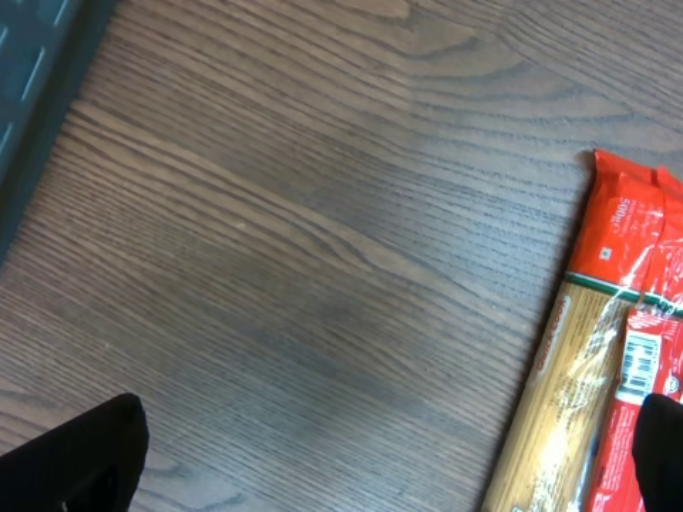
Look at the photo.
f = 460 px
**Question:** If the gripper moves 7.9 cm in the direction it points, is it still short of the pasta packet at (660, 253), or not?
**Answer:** yes

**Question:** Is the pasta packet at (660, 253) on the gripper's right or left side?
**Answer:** right

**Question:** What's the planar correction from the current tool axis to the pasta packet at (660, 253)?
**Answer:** right 13.0 cm, then down 2.1 cm

